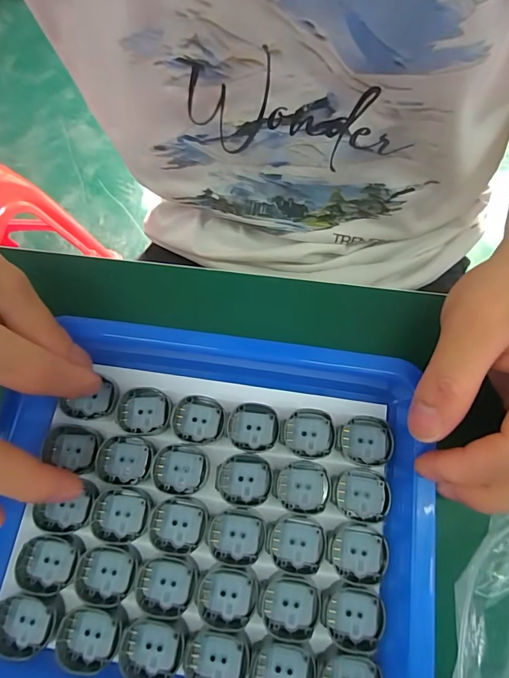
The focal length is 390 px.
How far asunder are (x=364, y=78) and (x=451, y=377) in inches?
6.29

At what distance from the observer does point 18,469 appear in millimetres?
166

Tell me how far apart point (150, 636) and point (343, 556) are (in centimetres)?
9.6

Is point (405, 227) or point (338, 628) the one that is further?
point (405, 227)

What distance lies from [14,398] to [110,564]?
0.096m

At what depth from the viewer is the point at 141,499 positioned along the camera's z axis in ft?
0.663

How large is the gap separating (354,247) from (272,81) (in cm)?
14.9

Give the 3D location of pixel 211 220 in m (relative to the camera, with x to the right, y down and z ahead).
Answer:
(-0.039, -0.112, 0.365)

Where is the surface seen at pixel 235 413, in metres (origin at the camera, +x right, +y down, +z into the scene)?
(-0.009, 0.040, 0.212)

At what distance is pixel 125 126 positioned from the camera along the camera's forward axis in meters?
0.271

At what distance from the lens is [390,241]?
1.061ft

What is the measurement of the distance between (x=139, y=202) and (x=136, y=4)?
3.307 feet

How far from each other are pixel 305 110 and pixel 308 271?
0.464ft

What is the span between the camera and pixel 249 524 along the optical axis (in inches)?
7.68

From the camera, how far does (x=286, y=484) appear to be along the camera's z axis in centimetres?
20.0

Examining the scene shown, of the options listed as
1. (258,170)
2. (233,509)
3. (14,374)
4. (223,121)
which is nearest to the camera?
(14,374)

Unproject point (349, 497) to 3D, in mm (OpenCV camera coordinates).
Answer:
(48, 79, 196)

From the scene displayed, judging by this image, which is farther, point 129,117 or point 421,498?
point 129,117

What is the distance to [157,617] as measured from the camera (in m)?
0.185

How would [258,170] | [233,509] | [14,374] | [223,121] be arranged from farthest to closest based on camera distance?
[258,170]
[223,121]
[233,509]
[14,374]

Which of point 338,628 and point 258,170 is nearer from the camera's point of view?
point 338,628

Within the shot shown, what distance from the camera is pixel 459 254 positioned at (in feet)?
1.134

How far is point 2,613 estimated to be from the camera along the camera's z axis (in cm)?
19.0
